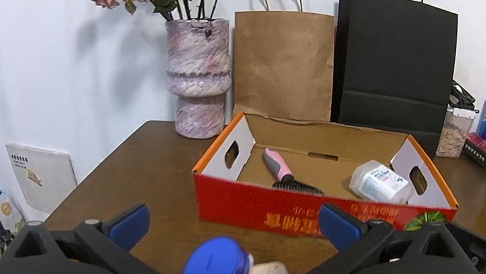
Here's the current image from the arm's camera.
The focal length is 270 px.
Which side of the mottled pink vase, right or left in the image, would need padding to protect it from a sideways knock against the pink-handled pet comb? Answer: right
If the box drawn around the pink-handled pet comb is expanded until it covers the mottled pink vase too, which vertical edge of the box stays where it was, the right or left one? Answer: right
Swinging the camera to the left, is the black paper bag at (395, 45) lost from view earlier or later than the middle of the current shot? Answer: earlier
